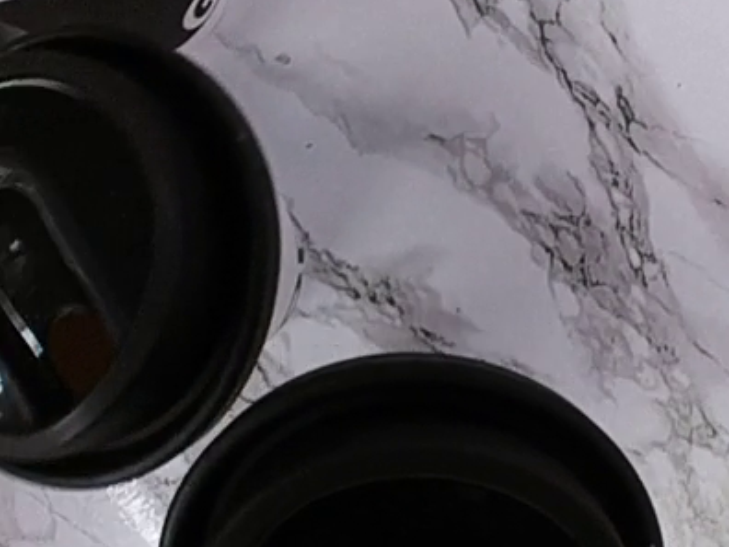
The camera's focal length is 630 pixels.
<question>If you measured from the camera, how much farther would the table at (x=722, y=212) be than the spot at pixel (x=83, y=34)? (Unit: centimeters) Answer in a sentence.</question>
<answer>The offset in depth of the table at (x=722, y=212) relative to the spot at pixel (x=83, y=34) is 10 centimeters.</answer>
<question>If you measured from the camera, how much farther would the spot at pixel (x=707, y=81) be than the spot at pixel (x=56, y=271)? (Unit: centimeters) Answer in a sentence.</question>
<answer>The offset in depth of the spot at pixel (x=707, y=81) relative to the spot at pixel (x=56, y=271) is 11 centimeters.</answer>
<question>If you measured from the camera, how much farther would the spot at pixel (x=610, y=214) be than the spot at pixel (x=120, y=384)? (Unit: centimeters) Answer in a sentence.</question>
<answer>The offset in depth of the spot at pixel (x=610, y=214) relative to the spot at pixel (x=120, y=384) is 12 centimeters.</answer>
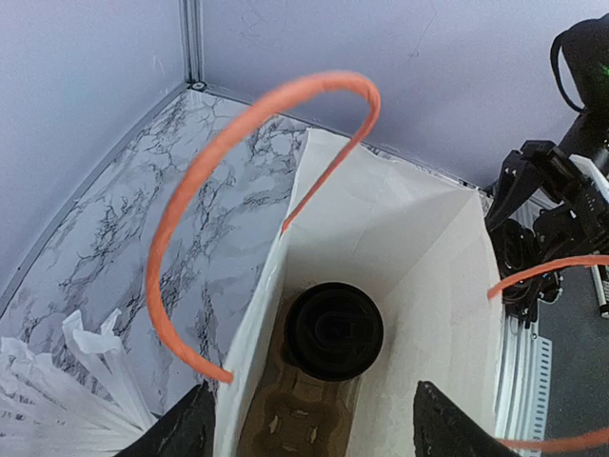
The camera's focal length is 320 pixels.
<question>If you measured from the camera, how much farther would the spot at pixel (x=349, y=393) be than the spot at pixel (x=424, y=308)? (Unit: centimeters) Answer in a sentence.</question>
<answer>The offset in depth of the spot at pixel (x=349, y=393) relative to the spot at pixel (x=424, y=308) is 9 centimeters.</answer>
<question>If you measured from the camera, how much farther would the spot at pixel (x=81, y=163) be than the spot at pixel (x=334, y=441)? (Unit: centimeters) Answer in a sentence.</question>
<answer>The offset in depth of the spot at pixel (x=81, y=163) relative to the spot at pixel (x=334, y=441) is 15 centimeters.</answer>
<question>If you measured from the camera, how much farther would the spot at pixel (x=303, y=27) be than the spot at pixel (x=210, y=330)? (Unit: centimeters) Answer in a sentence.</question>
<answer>The offset in depth of the spot at pixel (x=303, y=27) relative to the spot at pixel (x=210, y=330) is 14 centimeters.</answer>
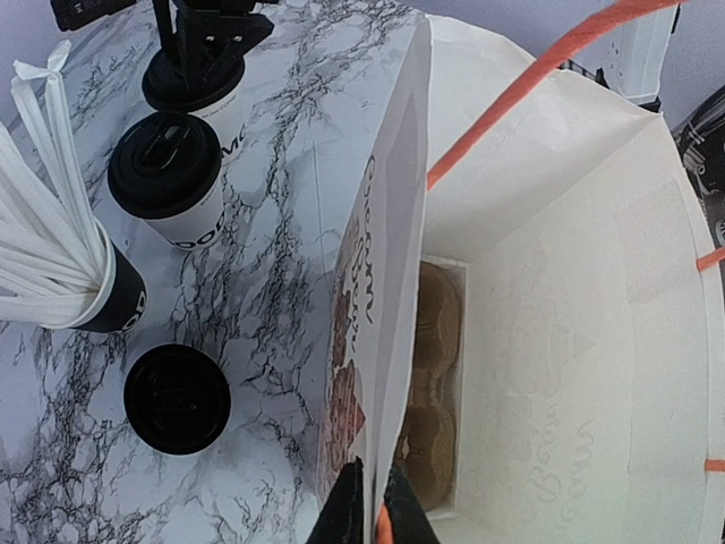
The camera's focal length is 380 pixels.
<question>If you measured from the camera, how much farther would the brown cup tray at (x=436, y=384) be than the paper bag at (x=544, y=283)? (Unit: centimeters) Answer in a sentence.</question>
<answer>The offset in depth of the brown cup tray at (x=436, y=384) relative to the paper bag at (x=544, y=283) is 7 centimeters.</answer>
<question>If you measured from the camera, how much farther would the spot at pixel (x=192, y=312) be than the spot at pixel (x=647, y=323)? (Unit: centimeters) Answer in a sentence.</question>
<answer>The offset in depth of the spot at pixel (x=192, y=312) relative to the spot at pixel (x=647, y=323) is 17 centimeters.</answer>
